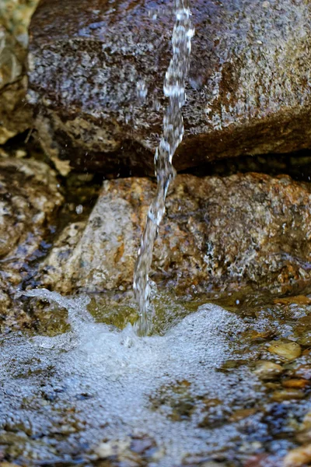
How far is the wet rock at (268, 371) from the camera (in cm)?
113.5
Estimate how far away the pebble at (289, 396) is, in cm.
109.9
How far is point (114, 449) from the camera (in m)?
1.069
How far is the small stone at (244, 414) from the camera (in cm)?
108.5
